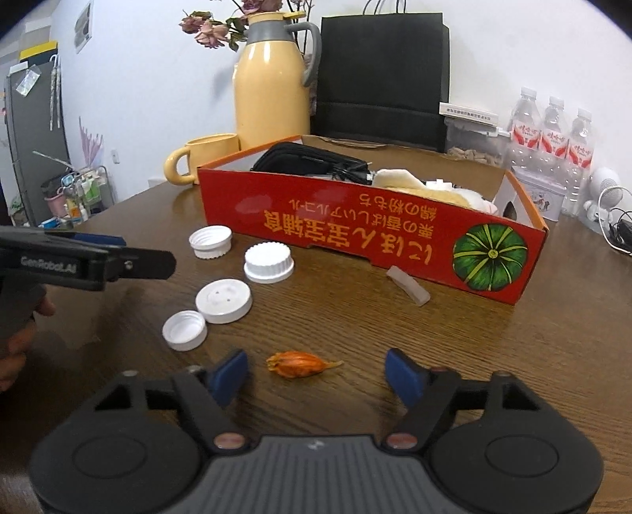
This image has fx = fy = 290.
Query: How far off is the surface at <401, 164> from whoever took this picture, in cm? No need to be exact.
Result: 40 centimeters
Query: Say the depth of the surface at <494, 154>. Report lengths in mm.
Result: 399 millimeters
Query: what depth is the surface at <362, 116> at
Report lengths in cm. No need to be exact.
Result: 50 centimeters
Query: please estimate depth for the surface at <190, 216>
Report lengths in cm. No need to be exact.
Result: 36 centimeters
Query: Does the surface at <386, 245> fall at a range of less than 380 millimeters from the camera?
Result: Yes
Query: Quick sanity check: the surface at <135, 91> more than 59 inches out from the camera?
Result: No
